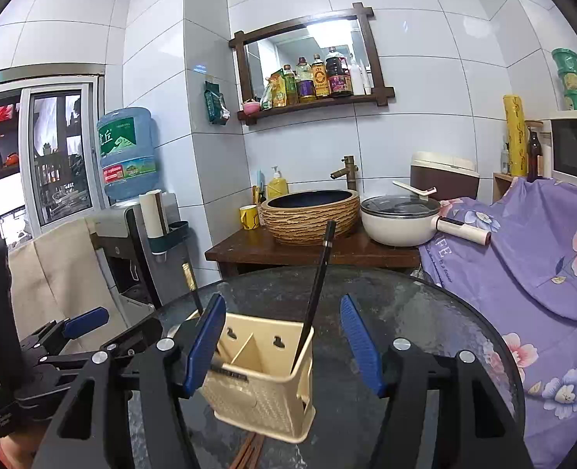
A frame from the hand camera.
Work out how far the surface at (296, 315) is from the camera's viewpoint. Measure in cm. Relative to the camera, the surface at (296, 315) sits at a depth of 47.8 centimetres.
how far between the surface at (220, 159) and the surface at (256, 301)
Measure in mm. The real-world distance between the surface at (220, 159) and the surface at (256, 301) is approximately 731 millimetres.
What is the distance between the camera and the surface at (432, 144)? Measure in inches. Relative to the camera, the surface at (432, 144) sits at a depth of 35.1 inches.
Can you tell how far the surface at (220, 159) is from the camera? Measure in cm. Along the camera's viewing axis, the surface at (220, 159) is 102.6 centimetres out.
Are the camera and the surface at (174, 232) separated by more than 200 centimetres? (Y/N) N
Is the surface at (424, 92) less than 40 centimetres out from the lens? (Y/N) N
